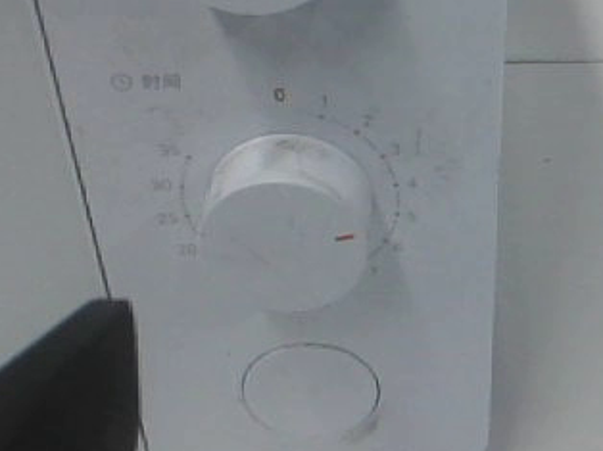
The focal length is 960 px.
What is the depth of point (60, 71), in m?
0.200
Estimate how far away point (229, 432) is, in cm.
25.8
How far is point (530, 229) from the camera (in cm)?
37.9
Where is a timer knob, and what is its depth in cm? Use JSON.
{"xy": [290, 221], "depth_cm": 19.9}
